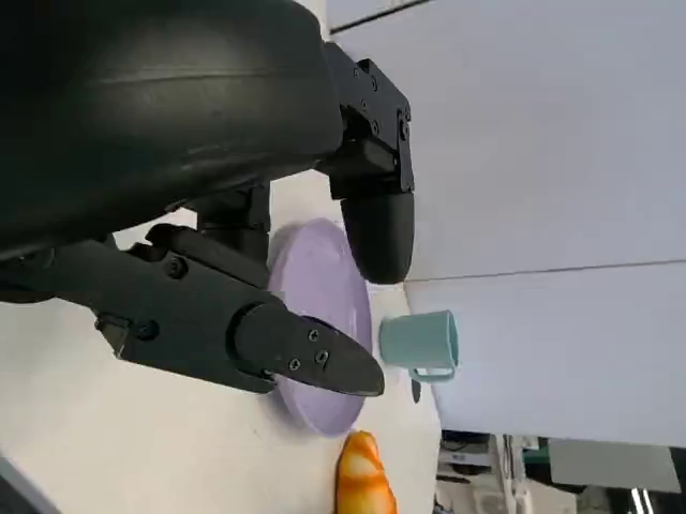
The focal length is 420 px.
- Depth of pixel 436,426 from the viewer in millimeters?
- Looks like 875 millimeters.
- Compare the depth of pixel 591,448 and pixel 310,493. Which is farther?
- I think pixel 591,448.
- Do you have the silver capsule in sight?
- No
- Point to the mug, then give the depth in millimeters.
- 420,339, 579 millimeters
- Where in the image can you see a plate?
- 324,268
